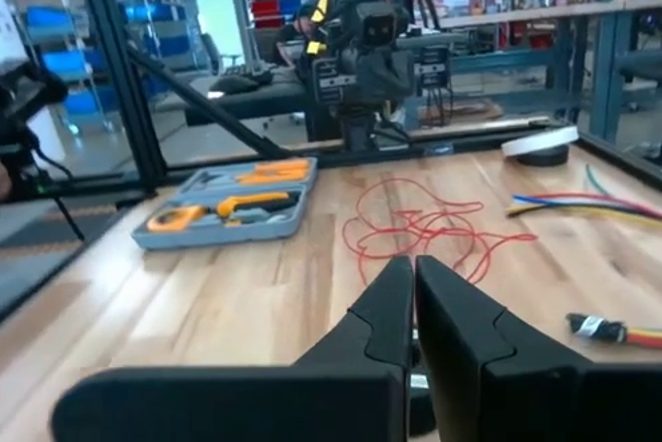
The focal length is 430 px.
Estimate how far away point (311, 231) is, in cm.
53.6
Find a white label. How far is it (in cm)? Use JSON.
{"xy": [590, 323], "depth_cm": 31.3}
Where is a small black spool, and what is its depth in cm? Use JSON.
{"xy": [553, 156], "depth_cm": 65.4}
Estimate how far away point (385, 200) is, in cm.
60.3
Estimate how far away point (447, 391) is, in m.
0.077
